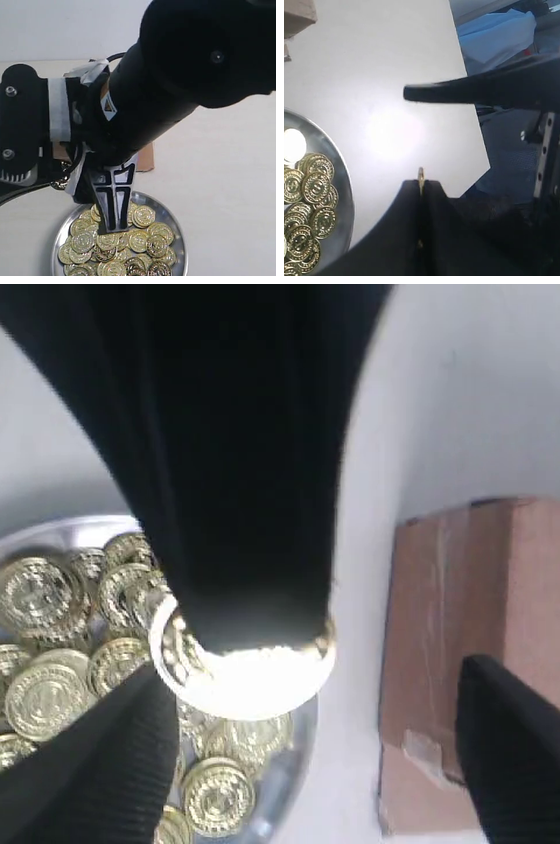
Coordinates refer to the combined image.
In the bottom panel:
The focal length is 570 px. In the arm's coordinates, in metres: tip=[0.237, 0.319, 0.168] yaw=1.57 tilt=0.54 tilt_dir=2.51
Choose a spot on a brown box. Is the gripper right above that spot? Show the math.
Brown box: pixel (522, 635)
Going straight down, the gripper lands at: (189, 627)
Error right in the image ≈ 0.120 m
Error up in the image ≈ 0.003 m
Image right, in the arm's axes = (cos(yaw), sin(yaw)) = (cos(1.57), sin(1.57)) = (0.001, 1.000)
Image up, in the arm's axes = (-sin(yaw), cos(yaw)) = (-1.000, 0.001)
Move = error right × image right + error up × image up = 0.120 × (0.001, 1.000) + 0.003 × (-1.000, 0.001) = (-0.003, 0.120) m
Target = tip + move = (0.237, 0.319) + (-0.003, 0.120) = (0.234, 0.439) m
Distance to move = √((-0.003)² + 0.120²) = 0.120 m
Lined up (within 0.02 m)? 0.120 ≥ 0.02, so no
